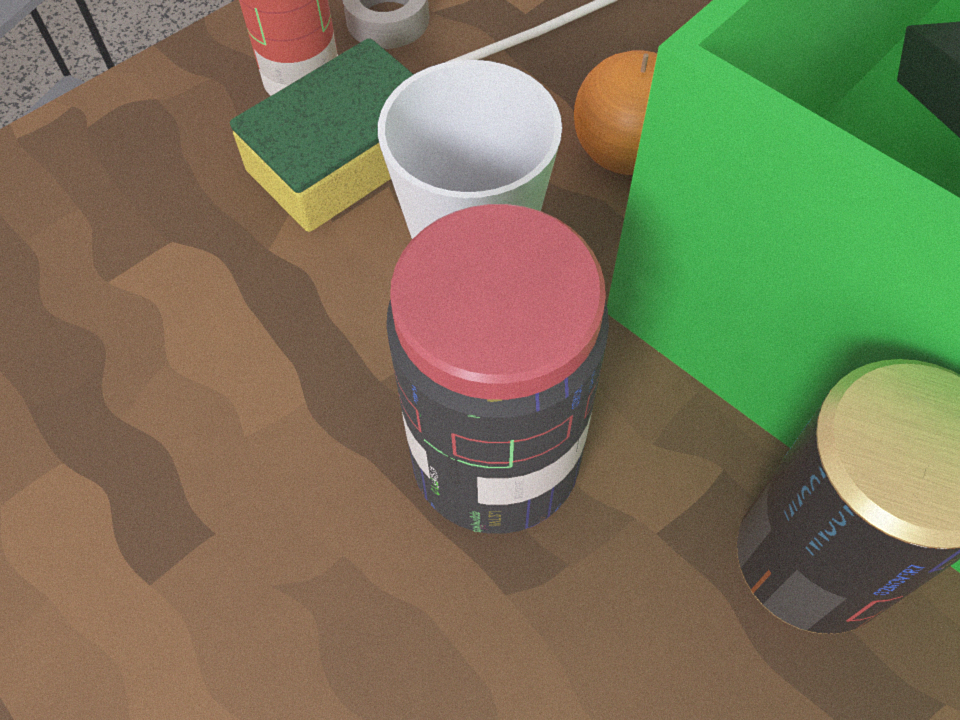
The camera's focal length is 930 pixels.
1. If you stretched a string from the jar at x=497, y=362 straight to the spot at x=230, y=287, how long would it be? [inches] Digits only.
9.1
2. Which is at less depth: the sponge at x=322, y=134 or the can at x=860, y=500?
can
3. Camera-to-cup at x=468, y=139 range? [inches] Digits only.
17.8
